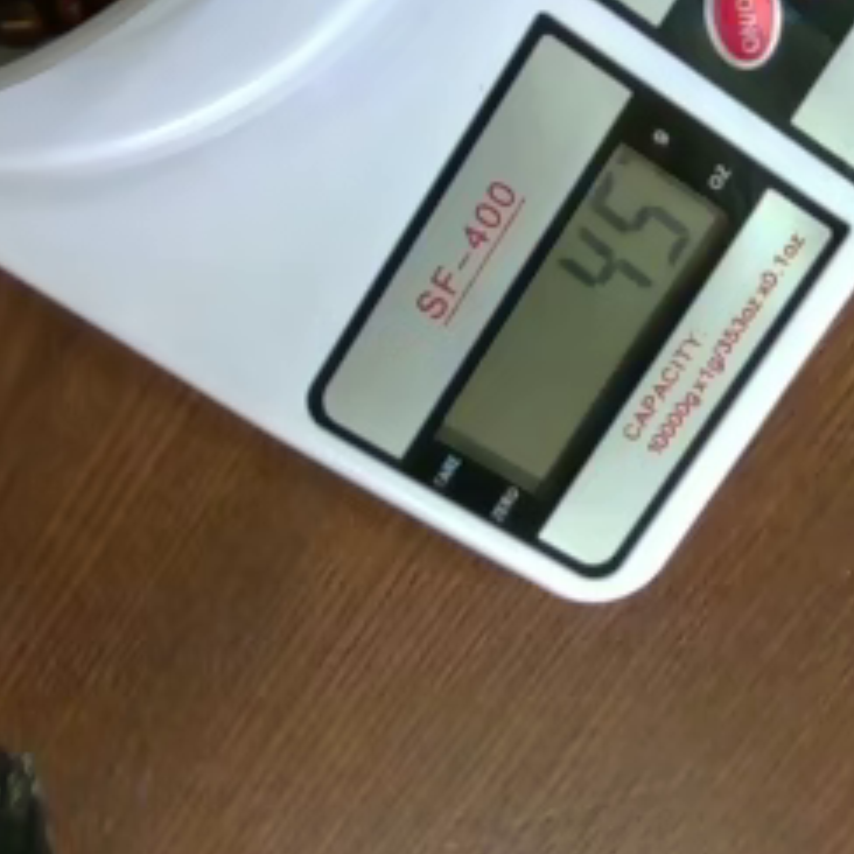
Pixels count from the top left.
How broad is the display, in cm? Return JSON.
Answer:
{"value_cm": 1.9}
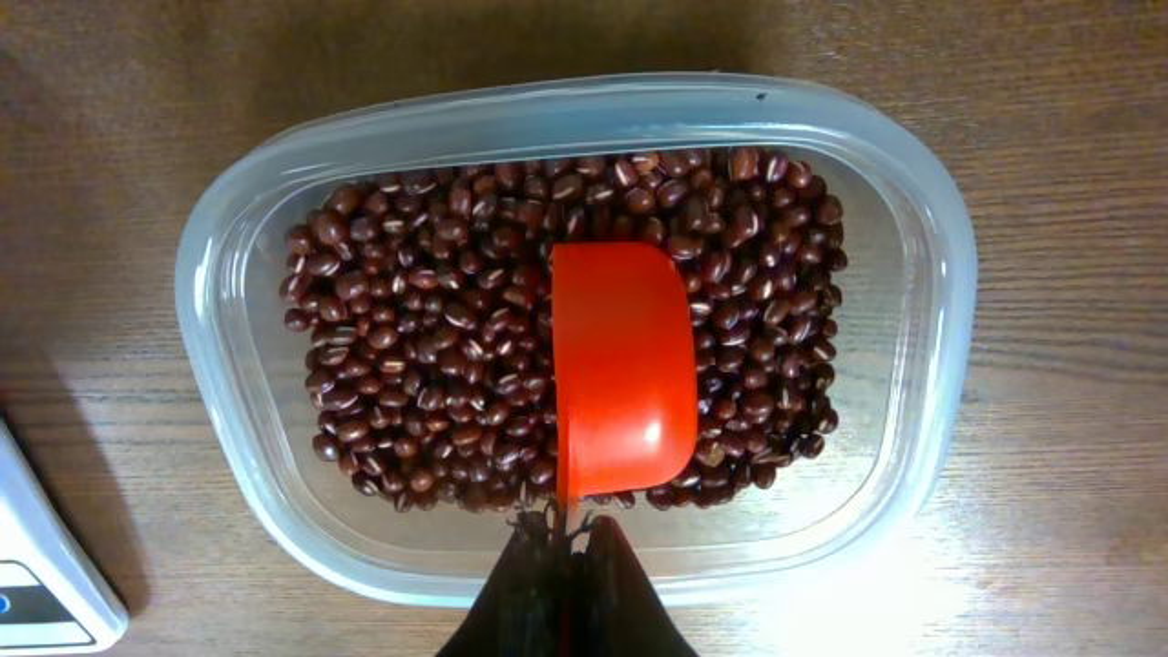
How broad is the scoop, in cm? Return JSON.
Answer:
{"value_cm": 2.9}
